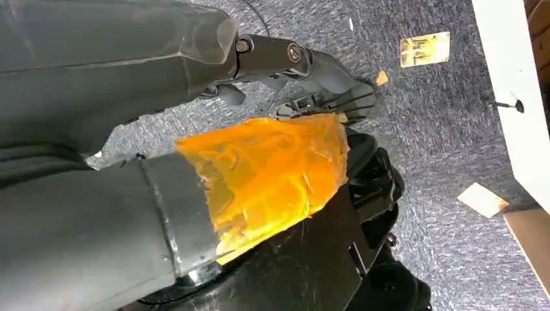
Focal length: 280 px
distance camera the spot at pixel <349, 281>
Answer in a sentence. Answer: I'd estimate 22.0 centimeters.
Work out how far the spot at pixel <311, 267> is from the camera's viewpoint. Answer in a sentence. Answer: Its depth is about 19.4 centimeters.
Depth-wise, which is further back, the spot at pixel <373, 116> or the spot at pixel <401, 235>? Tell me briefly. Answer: The spot at pixel <401, 235>, I'd say.
